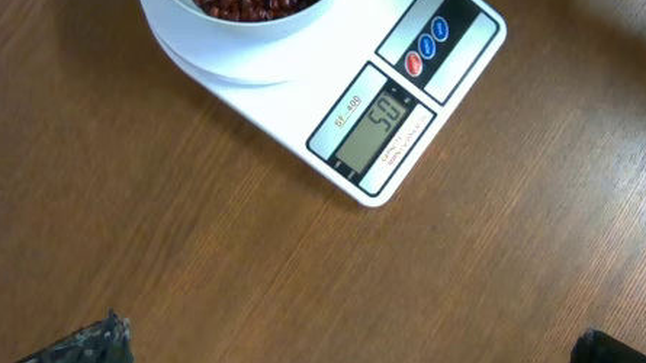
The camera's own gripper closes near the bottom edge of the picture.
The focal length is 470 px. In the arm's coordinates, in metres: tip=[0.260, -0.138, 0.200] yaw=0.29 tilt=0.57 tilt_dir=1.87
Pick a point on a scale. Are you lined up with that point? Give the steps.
Scale: pixel (378, 68)
Spot straight below the gripper: (356, 275)
Offset right in the image: about 0.013 m
Offset up in the image: about 0.130 m
Image right, in the arm's axes = (cos(yaw), sin(yaw)) = (cos(0.29), sin(0.29)) = (0.958, 0.286)
Image up, in the arm's axes = (-sin(yaw), cos(yaw)) = (-0.286, 0.958)
Move = offset right * image right + offset up * image up = 0.013 * (0.958, 0.286) + 0.130 * (-0.286, 0.958) = (-0.025, 0.128) m
Goal = tip + move = (0.260, -0.138) + (-0.025, 0.128) = (0.235, -0.010) m
Distance to move = sqrt((-0.025)^2 + 0.128^2) = 0.130 m
Lined up (within 0.02 m)? 0.130 >= 0.02, so no
